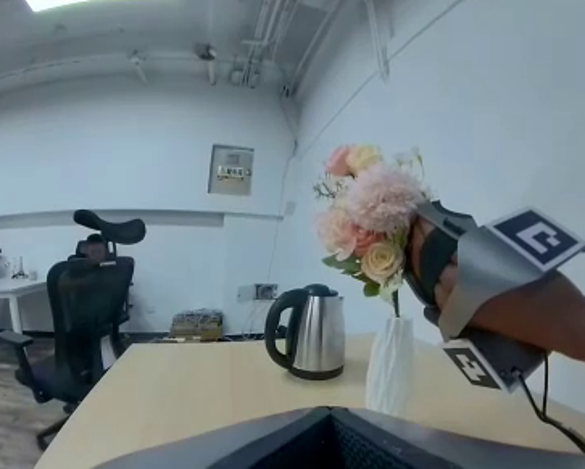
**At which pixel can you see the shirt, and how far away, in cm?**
shirt not visible

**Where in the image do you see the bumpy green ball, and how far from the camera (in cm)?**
no bumpy green ball in this image

